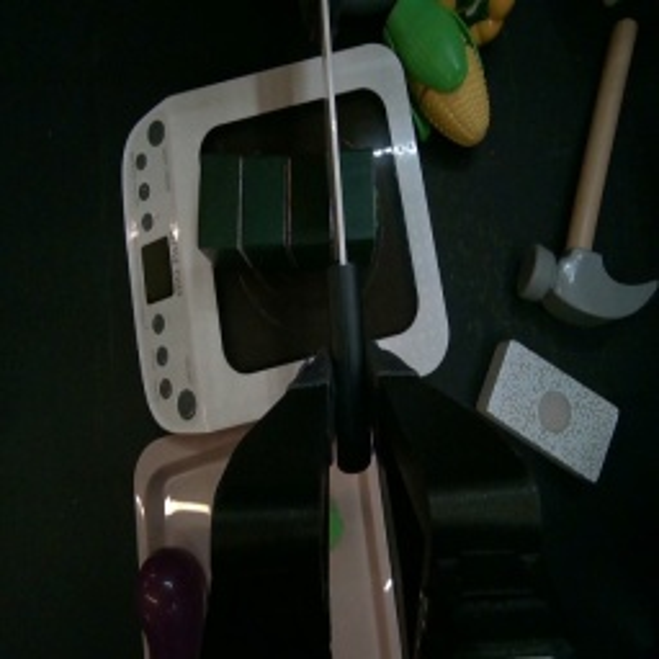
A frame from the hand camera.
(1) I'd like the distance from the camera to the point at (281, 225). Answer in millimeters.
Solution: 221 millimeters
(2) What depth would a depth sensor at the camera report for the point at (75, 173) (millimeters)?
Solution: 300 millimeters
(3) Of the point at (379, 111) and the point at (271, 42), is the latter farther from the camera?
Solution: Yes
